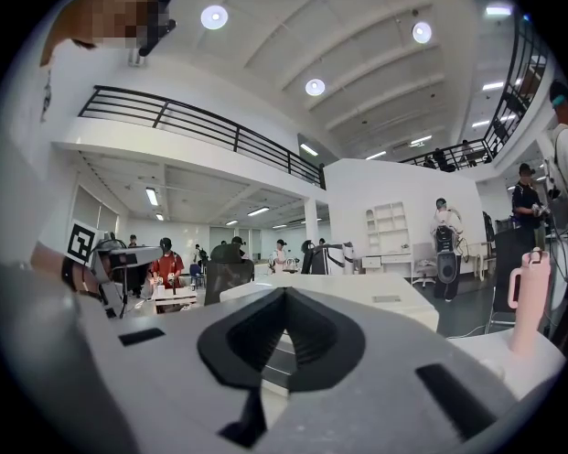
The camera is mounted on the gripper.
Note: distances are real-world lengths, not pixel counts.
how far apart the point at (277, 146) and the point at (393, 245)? ~3.82 m
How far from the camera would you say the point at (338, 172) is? ~3.92 m
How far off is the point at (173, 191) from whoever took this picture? ~3.03 m
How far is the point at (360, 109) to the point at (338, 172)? ~3.17 m
